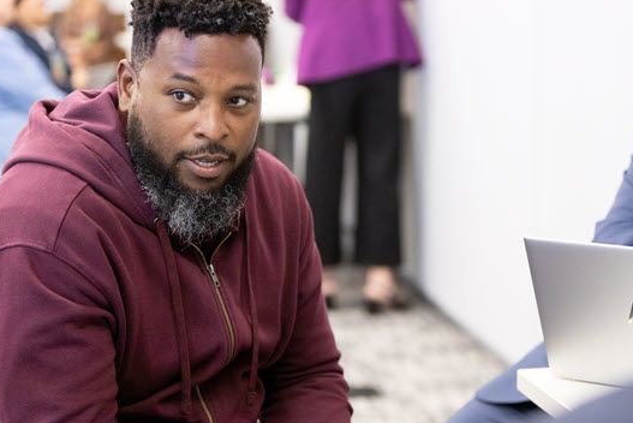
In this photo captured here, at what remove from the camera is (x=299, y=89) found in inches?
208

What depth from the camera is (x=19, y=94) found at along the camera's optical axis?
15.6 ft

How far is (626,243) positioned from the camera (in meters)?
2.05

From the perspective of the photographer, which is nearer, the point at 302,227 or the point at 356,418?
the point at 302,227

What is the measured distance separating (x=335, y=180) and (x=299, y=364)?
2.88m

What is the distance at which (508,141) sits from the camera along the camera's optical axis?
3772 millimetres

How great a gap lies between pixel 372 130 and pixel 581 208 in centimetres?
161

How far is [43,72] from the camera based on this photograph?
5037mm

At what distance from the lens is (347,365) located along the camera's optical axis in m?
4.02

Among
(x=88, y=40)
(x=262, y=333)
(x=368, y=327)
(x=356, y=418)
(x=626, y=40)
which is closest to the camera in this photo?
(x=262, y=333)

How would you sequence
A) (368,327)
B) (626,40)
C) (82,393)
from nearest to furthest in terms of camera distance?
(82,393)
(626,40)
(368,327)

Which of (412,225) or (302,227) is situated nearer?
(302,227)

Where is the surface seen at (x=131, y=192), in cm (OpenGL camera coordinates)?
(-26, 3, -165)

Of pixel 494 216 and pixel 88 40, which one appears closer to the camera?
pixel 494 216

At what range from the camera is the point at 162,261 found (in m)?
1.66

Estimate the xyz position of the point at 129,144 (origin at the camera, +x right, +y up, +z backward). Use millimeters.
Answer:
(-266, 95, -1693)

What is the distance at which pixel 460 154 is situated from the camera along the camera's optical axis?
429 cm

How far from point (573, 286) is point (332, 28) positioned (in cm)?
309

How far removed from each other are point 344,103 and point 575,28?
1.53 metres

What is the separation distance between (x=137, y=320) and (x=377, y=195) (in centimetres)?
322

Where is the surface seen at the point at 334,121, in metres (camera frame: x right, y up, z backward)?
(0.07, 0.35, -4.68)

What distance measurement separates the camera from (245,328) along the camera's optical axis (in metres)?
1.74

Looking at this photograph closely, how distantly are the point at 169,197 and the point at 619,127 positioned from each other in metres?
1.65
